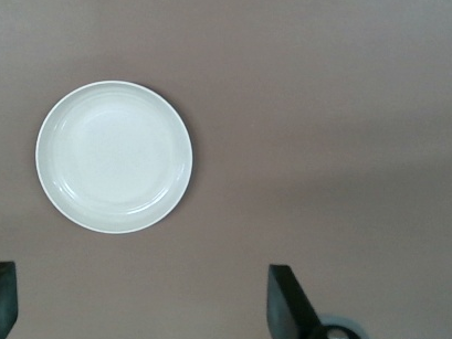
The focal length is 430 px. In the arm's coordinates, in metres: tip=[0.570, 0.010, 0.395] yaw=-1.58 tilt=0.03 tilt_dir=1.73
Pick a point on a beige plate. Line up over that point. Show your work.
Beige plate: pixel (114, 158)
Going straight down, the gripper lands at: (172, 128)
Offset right in the image ≈ -0.077 m
Offset up in the image ≈ -0.040 m
Image right, in the arm's axes = (cos(yaw), sin(yaw)) = (cos(-1.58), sin(-1.58)) = (-0.009, -1.000)
Image up, in the arm's axes = (-sin(yaw), cos(yaw)) = (1.000, -0.009)
Move = offset right × image right + offset up × image up = -0.077 × (-0.009, -1.000) + (-0.040) × (1.000, -0.009) = (-0.039, 0.077) m
Goal = tip + move = (0.570, 0.010) + (-0.039, 0.077) = (0.531, 0.087) m
Distance to move = √((-0.039)² + 0.077²) = 0.086 m
Already lined up (within 0.02 m)? 0.086 ≥ 0.02, so no
